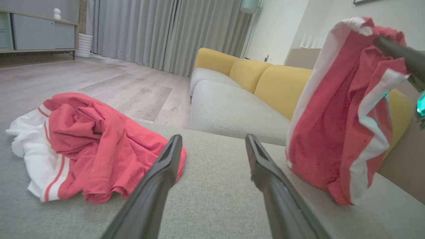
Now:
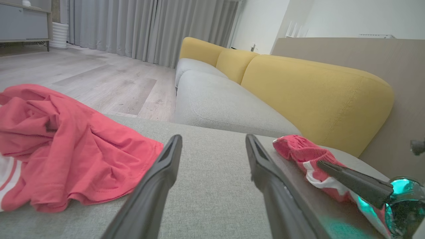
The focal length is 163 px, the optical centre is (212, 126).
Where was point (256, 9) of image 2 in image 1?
[270, 21]
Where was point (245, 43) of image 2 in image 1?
[259, 54]
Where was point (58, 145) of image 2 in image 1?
[104, 145]
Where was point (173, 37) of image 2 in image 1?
[188, 47]
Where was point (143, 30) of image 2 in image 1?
[161, 41]
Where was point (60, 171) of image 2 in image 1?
[107, 167]
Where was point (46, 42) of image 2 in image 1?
[72, 52]
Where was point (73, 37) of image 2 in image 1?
[96, 47]
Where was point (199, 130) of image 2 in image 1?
[216, 138]
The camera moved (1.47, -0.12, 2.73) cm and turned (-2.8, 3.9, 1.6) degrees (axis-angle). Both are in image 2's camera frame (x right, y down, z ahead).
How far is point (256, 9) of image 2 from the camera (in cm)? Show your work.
Match in image 1: (270, 21)
Lens distortion: small
With the camera's turn undone = (270, 21) rotated by (2.8, -3.9, -1.6) degrees = (256, 10)
Disparity in y = 10 - 9 = 1 px, too small to triangulate
Depth ~ 235.1 cm
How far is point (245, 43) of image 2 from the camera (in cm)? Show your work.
Match in image 1: (259, 54)
Lens distortion: small
With the camera's turn undone = (259, 54) rotated by (2.8, -3.9, -1.6) degrees = (246, 44)
Disparity in x = 246 - 245 = 1 px, too small to triangulate
Depth ~ 252.5 cm
